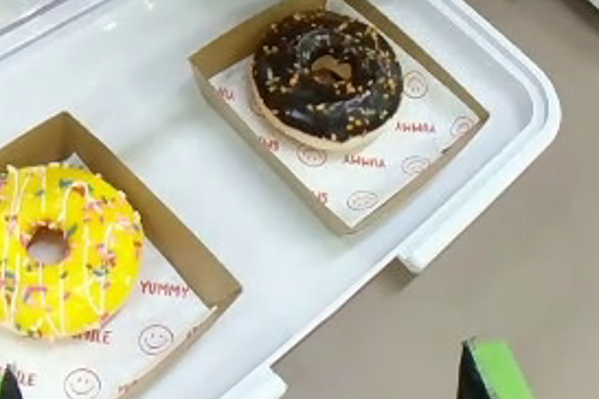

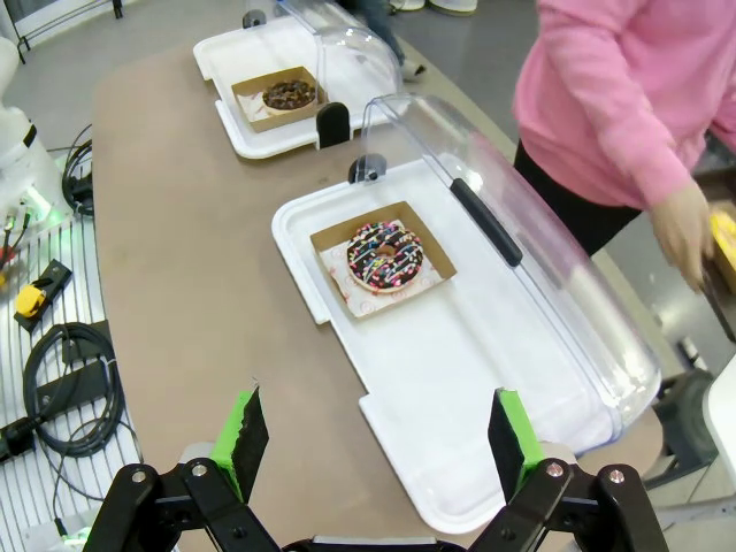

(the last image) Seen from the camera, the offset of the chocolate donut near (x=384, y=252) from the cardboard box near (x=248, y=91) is 23.9 centimeters right, 31.6 centimeters down and 18.4 centimeters back.
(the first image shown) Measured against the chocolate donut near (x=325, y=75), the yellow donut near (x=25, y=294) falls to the left in the image.
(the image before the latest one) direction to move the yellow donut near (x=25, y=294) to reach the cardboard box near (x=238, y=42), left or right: right
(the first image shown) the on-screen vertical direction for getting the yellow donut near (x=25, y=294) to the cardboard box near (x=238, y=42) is up
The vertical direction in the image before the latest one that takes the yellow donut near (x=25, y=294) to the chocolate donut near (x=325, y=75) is up.
